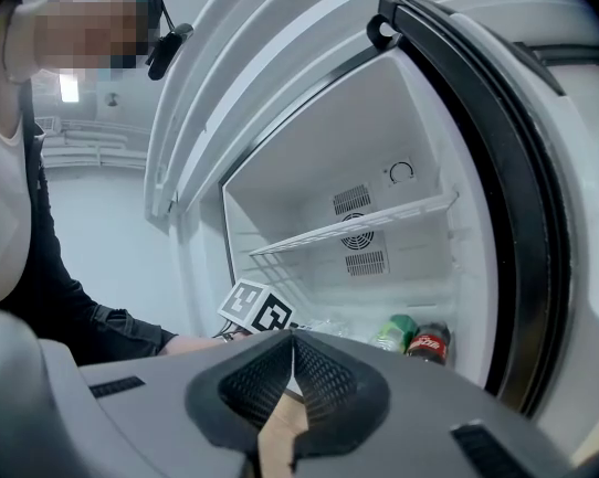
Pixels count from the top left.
<question>From the camera, how far is the point at (314, 391)? A rough figure will do. Tell me briefly.</question>
<answer>Roughly 7 cm.</answer>
<question>From the camera, how far is the point at (151, 229)? A rough figure will do. Tell me briefly.</question>
<answer>Roughly 186 cm.</answer>
<question>From the camera, how far is the point at (292, 304)? A rough figure will do. Tell me briefly.</question>
<answer>Roughly 41 cm.</answer>
<question>From the camera, how far is the point at (188, 113)? A rough figure will do. Tell me briefly.</question>
<answer>Roughly 81 cm.</answer>
<question>From the camera, how far is the point at (279, 278)? A rough figure will do. Tell me briefly.</question>
<answer>Roughly 40 cm.</answer>
